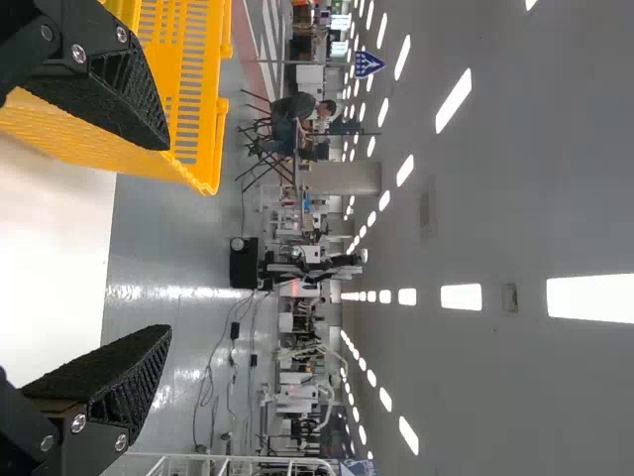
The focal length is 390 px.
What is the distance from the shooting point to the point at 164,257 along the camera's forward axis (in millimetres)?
2629

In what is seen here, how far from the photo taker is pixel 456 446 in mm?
4554

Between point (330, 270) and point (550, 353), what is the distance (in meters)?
2.428

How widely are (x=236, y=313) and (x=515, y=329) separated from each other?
123.97 inches

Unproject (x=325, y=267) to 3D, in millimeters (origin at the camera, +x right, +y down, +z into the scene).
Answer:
(47, 373, 4625)

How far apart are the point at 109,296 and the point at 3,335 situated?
66.93 inches

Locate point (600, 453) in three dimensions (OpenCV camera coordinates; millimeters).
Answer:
(1681, 1315, 2332)

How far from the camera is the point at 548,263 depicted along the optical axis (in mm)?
2898

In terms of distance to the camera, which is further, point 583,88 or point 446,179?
point 446,179

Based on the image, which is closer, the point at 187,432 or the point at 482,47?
the point at 187,432

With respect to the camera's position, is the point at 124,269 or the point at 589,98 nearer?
the point at 124,269

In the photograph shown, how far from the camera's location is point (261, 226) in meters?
6.678

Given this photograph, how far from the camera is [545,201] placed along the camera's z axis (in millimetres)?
2960

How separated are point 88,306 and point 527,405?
3.491 metres

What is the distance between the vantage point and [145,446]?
237.2 centimetres

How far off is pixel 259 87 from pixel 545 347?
17.391 feet

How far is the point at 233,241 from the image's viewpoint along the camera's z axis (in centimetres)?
452.7

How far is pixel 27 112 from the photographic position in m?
0.302

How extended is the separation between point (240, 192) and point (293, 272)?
4.116 ft

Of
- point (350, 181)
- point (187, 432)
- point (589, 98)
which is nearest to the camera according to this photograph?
point (589, 98)

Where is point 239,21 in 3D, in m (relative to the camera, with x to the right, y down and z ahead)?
(-1.022, -2.674, 4.823)

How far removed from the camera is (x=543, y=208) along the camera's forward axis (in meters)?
2.973

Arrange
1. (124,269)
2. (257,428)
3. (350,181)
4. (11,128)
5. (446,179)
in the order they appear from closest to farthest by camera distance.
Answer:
(11,128)
(124,269)
(446,179)
(257,428)
(350,181)
